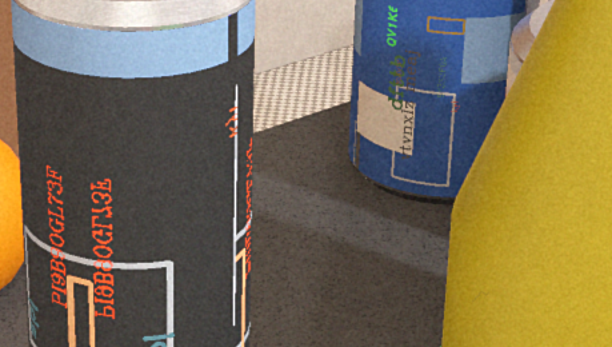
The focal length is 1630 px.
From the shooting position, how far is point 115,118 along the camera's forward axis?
0.338 metres

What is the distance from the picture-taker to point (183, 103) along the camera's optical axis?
34.0 cm

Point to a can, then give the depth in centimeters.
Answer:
(136, 200), 34.7 centimeters

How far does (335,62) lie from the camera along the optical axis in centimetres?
278.5

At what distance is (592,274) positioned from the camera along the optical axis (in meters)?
0.215

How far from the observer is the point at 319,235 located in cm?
52.7

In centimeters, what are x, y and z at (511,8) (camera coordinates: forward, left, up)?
(51.9, -6.5, 5.2)

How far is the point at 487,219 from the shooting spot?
0.228 metres

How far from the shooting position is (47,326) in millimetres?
370

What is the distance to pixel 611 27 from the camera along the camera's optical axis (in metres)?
0.213

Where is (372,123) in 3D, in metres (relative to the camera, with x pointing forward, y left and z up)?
(0.546, -0.022, 0.017)
